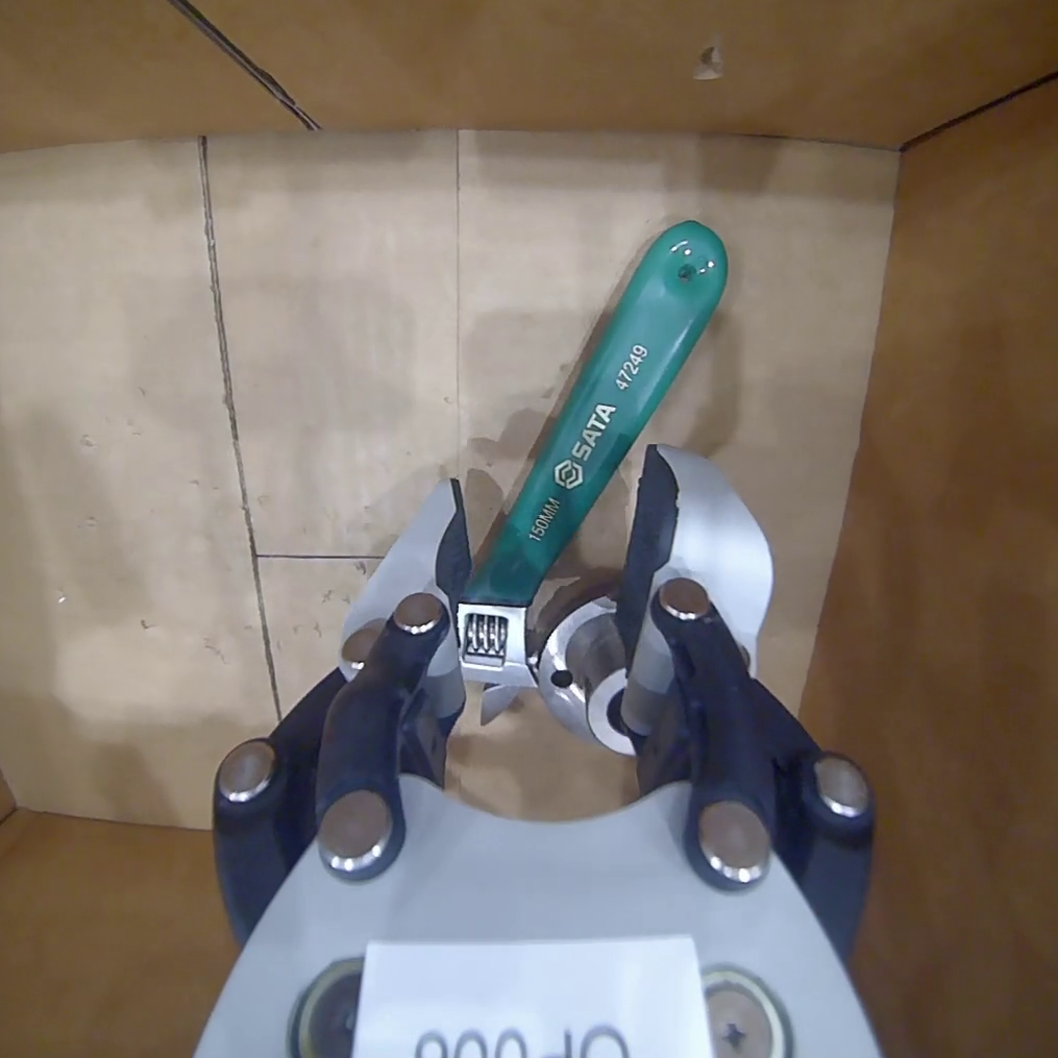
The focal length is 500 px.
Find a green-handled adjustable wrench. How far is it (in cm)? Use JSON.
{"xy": [674, 291], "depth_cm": 11.6}
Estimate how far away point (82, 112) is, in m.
0.097
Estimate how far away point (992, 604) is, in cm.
9.2
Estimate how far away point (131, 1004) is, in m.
0.123
